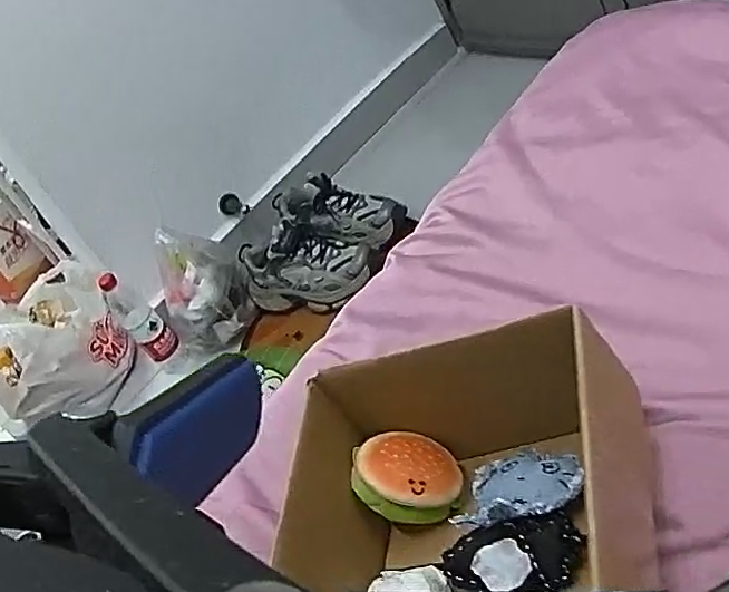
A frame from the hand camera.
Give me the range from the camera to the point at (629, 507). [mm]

333 millimeters

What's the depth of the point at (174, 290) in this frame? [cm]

143.2 centimeters

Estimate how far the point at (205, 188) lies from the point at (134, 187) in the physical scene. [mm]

146 millimeters

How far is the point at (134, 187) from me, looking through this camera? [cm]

146.8 centimeters

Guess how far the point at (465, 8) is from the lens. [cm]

171.9 centimeters

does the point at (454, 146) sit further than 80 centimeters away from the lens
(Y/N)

Y

